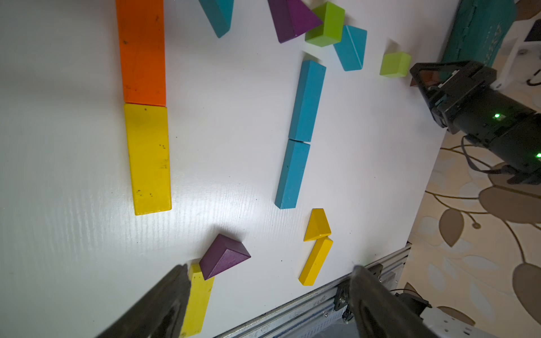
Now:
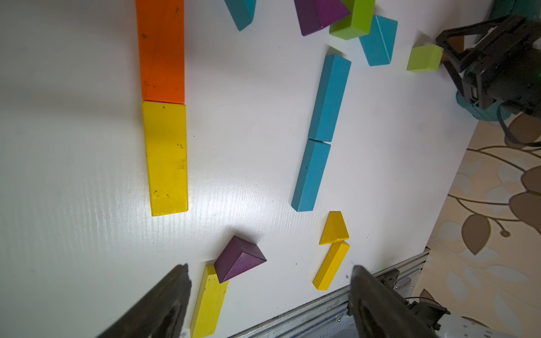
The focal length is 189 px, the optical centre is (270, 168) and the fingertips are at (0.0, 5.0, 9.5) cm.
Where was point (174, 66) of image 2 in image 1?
[155, 71]
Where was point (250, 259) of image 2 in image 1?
[234, 255]
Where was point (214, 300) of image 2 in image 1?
[200, 298]
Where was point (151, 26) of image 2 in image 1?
[132, 33]
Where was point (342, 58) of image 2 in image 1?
[318, 64]
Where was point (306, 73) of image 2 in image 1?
[283, 77]
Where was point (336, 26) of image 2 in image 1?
[310, 34]
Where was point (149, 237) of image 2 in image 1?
[133, 237]
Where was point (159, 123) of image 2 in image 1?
[141, 124]
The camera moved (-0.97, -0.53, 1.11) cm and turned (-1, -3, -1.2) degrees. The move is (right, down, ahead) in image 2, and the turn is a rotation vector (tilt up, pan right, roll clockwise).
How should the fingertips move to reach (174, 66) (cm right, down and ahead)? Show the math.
Match in image 1: (155, 71)
Lens distortion: small
Corrected for the turn = (155, 71) rotated by (1, 3, 1.2) degrees = (169, 67)
Disparity in x = 169 − 174 = -5 px, too small to triangulate
Depth ≈ 14.1 cm
Right of the camera ≈ -7.1 cm
Down from the camera ≈ -7.1 cm
From the fingertips = (right, down, depth) − fingertips = (-7.1, -7.1, 14.1) − (0.0, 5.0, 9.5) = (-7.1, -12.1, 4.6) cm
Between the fingers? no
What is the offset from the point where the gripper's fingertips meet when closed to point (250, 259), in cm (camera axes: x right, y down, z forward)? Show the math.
Match in image 1: (234, 255)
Lens distortion: small
Corrected for the turn = (234, 255) rotated by (1, 3, 1.2) degrees = (243, 250)
Disparity in y = 250 − 259 = -9 px, too small to triangulate
Depth ≈ 21.5 cm
Right of the camera ≈ -2.2 cm
Down from the camera ≈ 9.7 cm
From the fingertips = (right, down, depth) − fingertips = (-2.2, 9.7, 21.5) − (0.0, 5.0, 9.5) = (-2.2, 4.7, 12.0) cm
Between the fingers? no
